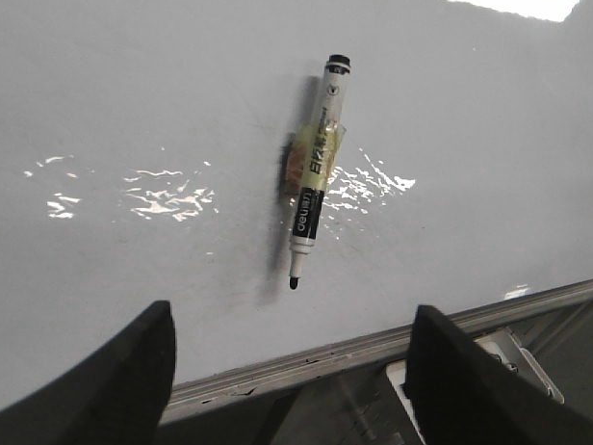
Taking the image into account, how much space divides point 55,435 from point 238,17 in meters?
0.242

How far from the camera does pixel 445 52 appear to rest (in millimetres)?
338

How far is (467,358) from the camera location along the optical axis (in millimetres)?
89

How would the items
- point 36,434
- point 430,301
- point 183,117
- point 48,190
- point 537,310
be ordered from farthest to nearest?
point 537,310, point 430,301, point 183,117, point 48,190, point 36,434

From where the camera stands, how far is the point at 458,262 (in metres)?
0.369

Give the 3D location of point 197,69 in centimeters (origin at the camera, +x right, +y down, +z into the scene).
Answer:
(-5.3, -8.2, 25.3)

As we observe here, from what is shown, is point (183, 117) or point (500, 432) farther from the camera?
point (183, 117)

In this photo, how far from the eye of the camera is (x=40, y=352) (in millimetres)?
238

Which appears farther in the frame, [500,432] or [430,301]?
[430,301]

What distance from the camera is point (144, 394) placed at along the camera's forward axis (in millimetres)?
90

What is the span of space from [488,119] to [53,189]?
0.306m

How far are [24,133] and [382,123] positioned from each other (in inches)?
8.34

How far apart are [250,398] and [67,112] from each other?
0.624 feet

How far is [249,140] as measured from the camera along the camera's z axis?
0.273 m

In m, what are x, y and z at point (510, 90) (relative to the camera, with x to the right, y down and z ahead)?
(0.169, -0.105, 0.374)

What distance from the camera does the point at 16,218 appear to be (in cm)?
22.3

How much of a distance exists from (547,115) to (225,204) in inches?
11.47

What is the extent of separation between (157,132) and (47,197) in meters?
0.061

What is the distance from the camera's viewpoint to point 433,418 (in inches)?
3.95

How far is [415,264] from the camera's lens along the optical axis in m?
0.349

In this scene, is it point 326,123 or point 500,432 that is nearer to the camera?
point 500,432

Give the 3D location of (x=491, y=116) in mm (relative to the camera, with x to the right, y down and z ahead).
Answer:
(151, -83, 368)

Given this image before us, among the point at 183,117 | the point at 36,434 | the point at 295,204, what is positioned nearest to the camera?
the point at 36,434
